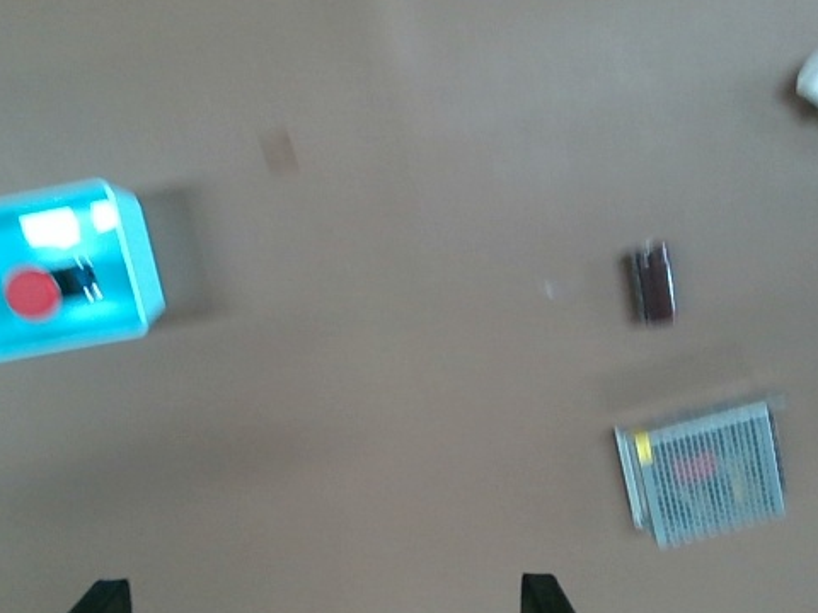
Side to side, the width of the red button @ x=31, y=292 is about 38 mm.
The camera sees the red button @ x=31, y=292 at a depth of 467 mm.
